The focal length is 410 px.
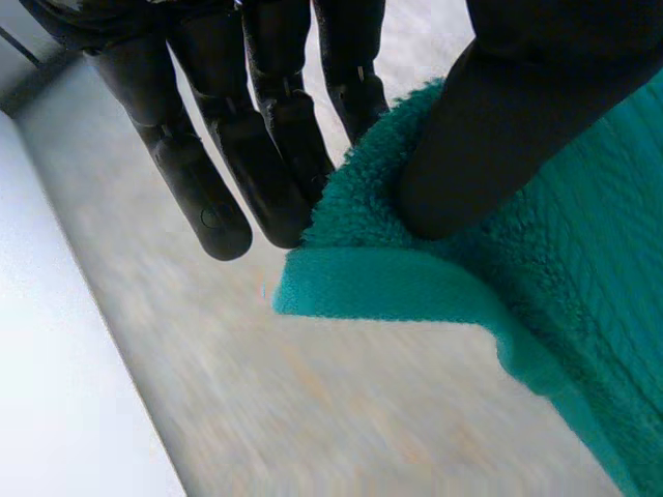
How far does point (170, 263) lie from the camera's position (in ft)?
2.429

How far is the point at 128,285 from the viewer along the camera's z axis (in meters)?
0.753

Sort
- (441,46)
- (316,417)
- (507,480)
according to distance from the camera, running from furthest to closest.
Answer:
(441,46) → (316,417) → (507,480)

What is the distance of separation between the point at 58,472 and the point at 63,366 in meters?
0.161

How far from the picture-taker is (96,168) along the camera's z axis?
3.077ft

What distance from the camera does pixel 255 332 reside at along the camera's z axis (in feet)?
2.035

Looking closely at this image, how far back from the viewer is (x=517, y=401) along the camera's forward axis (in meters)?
0.463

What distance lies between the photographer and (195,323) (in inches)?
26.17

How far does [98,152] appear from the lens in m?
0.960

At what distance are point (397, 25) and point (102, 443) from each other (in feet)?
2.873

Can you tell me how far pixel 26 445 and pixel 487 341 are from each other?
553mm

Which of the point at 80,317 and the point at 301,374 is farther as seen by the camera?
the point at 80,317

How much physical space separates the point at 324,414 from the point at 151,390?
0.968 feet

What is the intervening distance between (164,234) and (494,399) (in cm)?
62.9

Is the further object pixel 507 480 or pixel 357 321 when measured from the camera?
pixel 357 321

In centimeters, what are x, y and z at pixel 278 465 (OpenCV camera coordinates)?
(-7.0, 27.7, 52.4)

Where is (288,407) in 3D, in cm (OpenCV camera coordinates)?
(-6.0, 21.2, 55.2)

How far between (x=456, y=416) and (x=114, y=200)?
0.791 metres

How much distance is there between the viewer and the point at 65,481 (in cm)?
46.1

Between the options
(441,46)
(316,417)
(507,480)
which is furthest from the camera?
(441,46)

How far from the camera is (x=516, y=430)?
1.481ft

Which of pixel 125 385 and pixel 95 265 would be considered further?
pixel 95 265

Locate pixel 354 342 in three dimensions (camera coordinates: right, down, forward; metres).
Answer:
(0.031, 0.124, 0.560)
